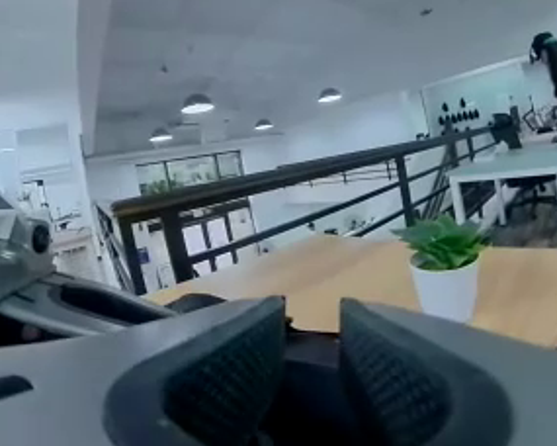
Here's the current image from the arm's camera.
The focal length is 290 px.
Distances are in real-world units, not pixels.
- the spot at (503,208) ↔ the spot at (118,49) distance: 609.5cm
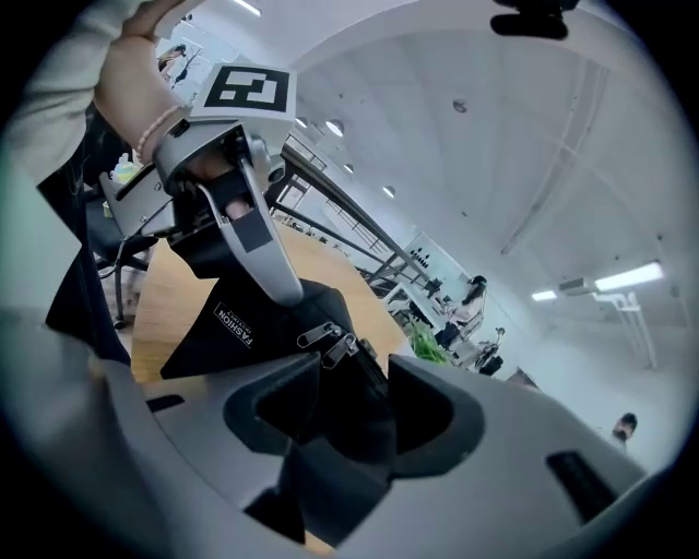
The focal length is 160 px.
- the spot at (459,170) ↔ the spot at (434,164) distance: 84.4cm
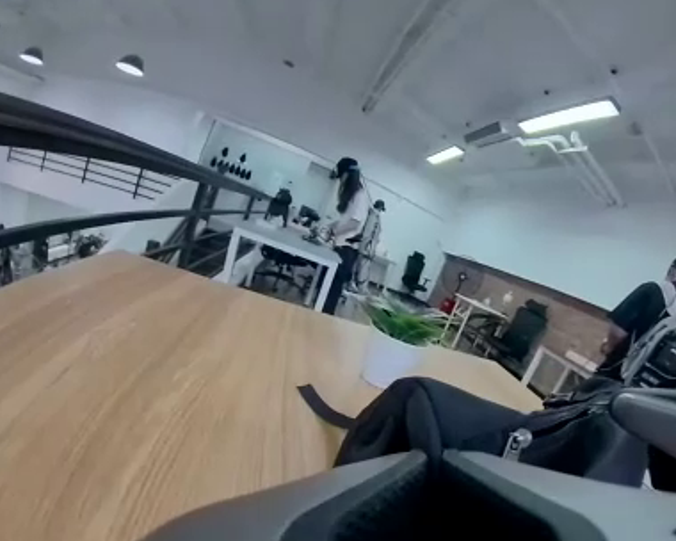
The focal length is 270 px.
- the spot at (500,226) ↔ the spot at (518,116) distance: 192.4cm
